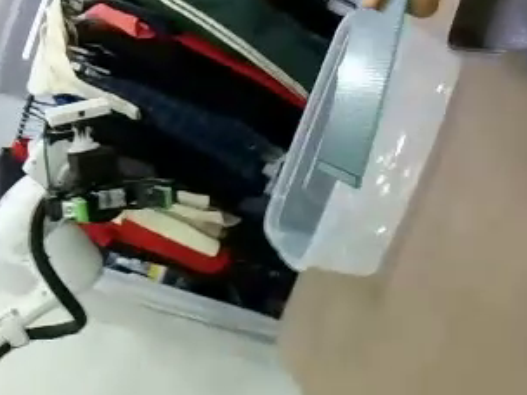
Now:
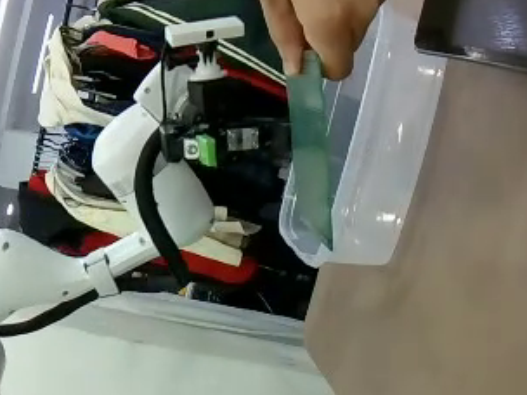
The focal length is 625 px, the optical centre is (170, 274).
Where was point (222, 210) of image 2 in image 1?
[204, 199]
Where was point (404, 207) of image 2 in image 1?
[396, 219]
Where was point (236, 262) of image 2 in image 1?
[212, 252]
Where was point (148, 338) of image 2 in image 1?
[115, 319]
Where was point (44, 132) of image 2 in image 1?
[32, 99]
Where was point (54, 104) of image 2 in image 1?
[46, 73]
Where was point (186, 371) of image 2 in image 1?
[150, 356]
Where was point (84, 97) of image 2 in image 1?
[76, 69]
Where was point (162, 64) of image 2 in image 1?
moved
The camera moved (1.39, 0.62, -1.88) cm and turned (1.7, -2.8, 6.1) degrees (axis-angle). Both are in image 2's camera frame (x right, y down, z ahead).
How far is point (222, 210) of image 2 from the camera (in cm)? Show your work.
Same point in image 1: (204, 199)
Lens distortion: small
Corrected for the turn = (204, 199) rotated by (-1.7, 2.8, -6.1) degrees = (227, 213)
Parallax in x = 227 − 222 = 5 px, too small to triangulate
Depth by eye ≈ 202.8 cm
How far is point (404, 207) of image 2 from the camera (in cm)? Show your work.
Same point in image 1: (396, 219)
Lens distortion: too large to triangulate
Depth by eye ≈ 70.8 cm
